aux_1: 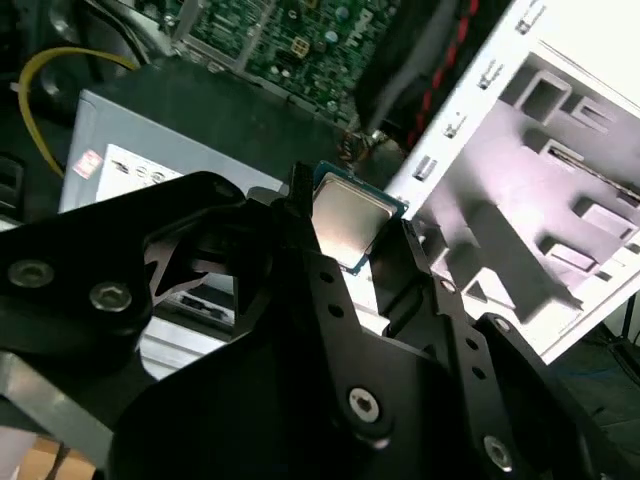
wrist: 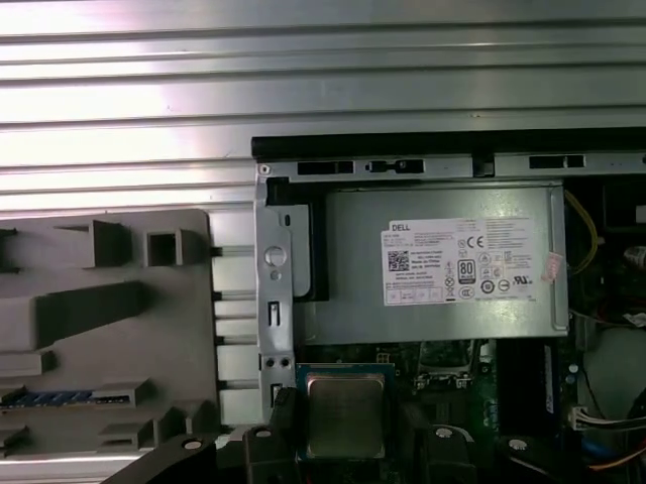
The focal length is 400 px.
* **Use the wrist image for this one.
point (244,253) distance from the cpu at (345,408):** 9.0 inches.
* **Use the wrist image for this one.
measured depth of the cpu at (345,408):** 5.9 inches.
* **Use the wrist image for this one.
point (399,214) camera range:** 7.9 inches.
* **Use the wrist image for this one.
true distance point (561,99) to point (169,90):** 14.1 inches.
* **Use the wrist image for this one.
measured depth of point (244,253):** 14.1 inches.
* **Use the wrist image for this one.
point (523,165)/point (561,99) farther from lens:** Point (561,99).
